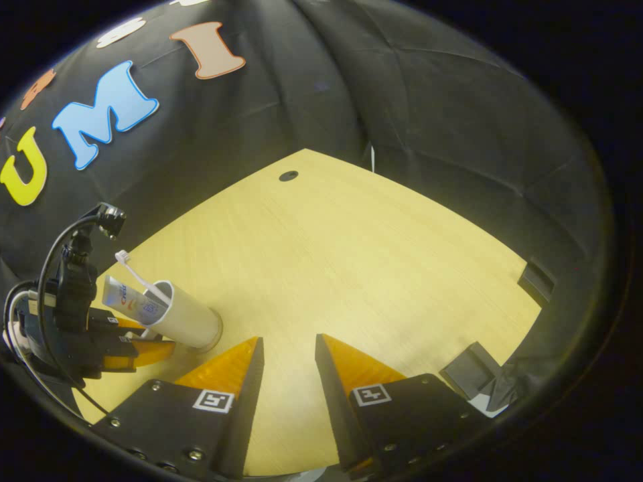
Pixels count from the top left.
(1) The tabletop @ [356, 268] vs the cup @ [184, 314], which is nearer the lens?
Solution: the cup
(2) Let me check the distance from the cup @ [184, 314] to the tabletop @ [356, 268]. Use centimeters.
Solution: 23.8 centimeters
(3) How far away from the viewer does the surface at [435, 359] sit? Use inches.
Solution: 7.0 inches
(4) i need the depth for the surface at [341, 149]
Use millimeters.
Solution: 749 millimeters
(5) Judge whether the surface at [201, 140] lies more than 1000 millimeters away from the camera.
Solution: no
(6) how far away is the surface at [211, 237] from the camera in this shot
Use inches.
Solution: 17.8 inches
